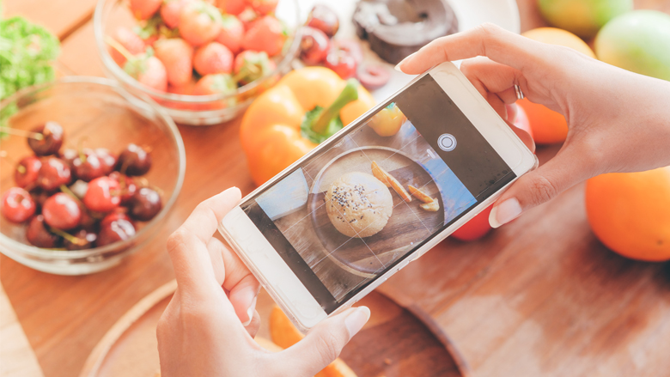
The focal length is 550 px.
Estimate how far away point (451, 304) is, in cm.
35.4
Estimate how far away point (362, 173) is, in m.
0.272
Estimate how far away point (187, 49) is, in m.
0.369
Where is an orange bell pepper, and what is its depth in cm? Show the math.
Position in the image: (298, 118)
Opposite edges: (245, 153), (355, 81)
Size in the image = √((355 − 245)² + (153 − 81)²) = 131 px
Real size ≈ 8.4 cm
Depth = focal length × real size / size in the image = 550 × 8.4 / 131 = 35.3 cm
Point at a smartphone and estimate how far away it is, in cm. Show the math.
Position in the image: (376, 196)
Opposite edges: (255, 276), (497, 116)
Size in the image = √((497 − 255)² + (276 − 116)²) = 290 px
Real size ≈ 14.1 cm
Depth = focal length × real size / size in the image = 550 × 14.1 / 290 = 26.7 cm
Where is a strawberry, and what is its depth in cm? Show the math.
Position in the image: (175, 59)
Opposite edges: (167, 39), (185, 83)
Size in the image = √((185 − 167)² + (83 − 39)²) = 48 px
Real size ≈ 3.2 cm
Depth = focal length × real size / size in the image = 550 × 3.2 / 48 = 36.7 cm
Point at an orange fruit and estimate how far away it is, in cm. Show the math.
Position in the image: (539, 112)
Opposite edges: (543, 143), (559, 29)
Size in the image = √((559 − 543)² + (143 − 29)²) = 115 px
Real size ≈ 7.7 cm
Depth = focal length × real size / size in the image = 550 × 7.7 / 115 = 36.8 cm
